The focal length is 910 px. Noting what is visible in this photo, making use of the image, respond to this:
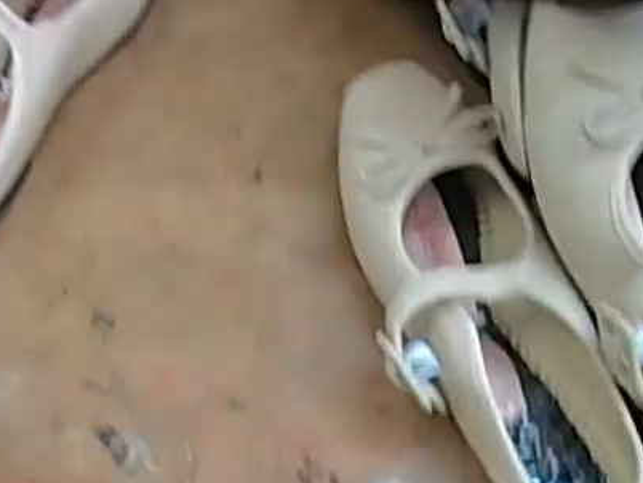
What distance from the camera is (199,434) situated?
43.1 cm

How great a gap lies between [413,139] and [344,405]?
0.439 feet

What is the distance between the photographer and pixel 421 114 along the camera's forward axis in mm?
462

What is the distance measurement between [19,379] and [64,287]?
5.3 cm

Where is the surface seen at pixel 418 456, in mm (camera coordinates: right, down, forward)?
(44, 99, 424)

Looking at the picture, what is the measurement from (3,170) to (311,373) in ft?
0.630

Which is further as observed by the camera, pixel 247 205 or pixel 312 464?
pixel 247 205

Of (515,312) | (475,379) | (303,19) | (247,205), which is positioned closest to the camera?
(475,379)

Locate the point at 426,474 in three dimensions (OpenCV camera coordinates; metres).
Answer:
(0.047, 0.106, 0.419)

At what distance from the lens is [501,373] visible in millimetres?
435

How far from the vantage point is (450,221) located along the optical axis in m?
0.474

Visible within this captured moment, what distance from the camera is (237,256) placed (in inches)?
18.68

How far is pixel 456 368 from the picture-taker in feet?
1.322

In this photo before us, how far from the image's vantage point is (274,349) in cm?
45.1

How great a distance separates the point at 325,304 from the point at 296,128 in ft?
0.354

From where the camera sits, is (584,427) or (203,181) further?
(203,181)

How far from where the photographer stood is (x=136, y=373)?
1.465ft

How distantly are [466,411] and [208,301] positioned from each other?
0.463 ft

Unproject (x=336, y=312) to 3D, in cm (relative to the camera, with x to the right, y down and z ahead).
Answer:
(0.7, 3.6, 46.1)

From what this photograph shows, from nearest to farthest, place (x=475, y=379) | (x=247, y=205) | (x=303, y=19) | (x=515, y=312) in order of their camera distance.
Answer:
1. (x=475, y=379)
2. (x=515, y=312)
3. (x=247, y=205)
4. (x=303, y=19)

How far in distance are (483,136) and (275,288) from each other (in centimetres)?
12.9

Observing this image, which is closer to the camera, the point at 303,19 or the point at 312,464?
the point at 312,464

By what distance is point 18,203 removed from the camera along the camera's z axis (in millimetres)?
488
